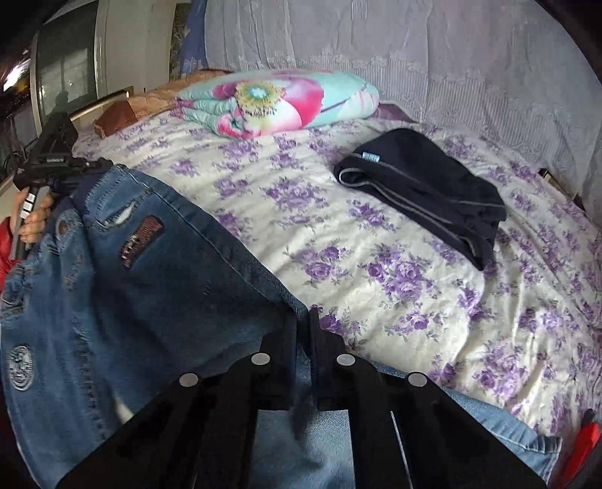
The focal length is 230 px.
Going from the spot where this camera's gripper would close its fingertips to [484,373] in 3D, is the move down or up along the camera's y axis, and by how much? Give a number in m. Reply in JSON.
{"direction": "down", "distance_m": 0.070}

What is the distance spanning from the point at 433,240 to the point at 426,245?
19 millimetres

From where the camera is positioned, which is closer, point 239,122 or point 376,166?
point 376,166

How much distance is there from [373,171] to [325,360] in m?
0.281

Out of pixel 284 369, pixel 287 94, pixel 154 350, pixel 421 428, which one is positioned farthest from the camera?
pixel 287 94

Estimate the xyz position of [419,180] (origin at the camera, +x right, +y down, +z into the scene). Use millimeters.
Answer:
(162, -105, 281)

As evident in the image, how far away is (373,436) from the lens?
0.144 ft

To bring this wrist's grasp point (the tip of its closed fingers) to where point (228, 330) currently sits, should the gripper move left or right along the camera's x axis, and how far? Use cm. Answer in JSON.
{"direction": "left", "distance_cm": 4.9}

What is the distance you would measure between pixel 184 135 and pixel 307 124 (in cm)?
26.1

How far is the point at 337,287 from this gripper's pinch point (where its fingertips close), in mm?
73

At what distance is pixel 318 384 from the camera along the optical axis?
0.072 m

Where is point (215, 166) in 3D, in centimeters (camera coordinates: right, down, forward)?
(-13.0, -13.3, 30.9)

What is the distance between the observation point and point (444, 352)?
0.159 metres

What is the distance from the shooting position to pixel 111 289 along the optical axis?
0.149 metres

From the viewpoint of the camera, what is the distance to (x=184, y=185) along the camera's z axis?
27.7 centimetres

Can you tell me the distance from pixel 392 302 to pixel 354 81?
0.569 m

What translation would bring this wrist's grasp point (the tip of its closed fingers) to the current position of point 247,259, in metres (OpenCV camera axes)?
(-0.040, -0.034, 0.033)

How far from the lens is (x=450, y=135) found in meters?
0.386

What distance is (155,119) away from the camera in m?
0.481

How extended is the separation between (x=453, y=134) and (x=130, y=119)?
87.6 centimetres

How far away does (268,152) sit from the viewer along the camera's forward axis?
358 millimetres

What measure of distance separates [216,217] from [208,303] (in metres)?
0.124

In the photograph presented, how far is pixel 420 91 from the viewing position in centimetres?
43.5

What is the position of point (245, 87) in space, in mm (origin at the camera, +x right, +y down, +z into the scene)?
(-102, -301, 324)

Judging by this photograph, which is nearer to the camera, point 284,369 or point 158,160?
point 284,369

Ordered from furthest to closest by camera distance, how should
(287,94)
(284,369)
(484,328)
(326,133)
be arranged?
(326,133) → (287,94) → (484,328) → (284,369)

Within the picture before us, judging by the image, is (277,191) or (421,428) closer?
(421,428)
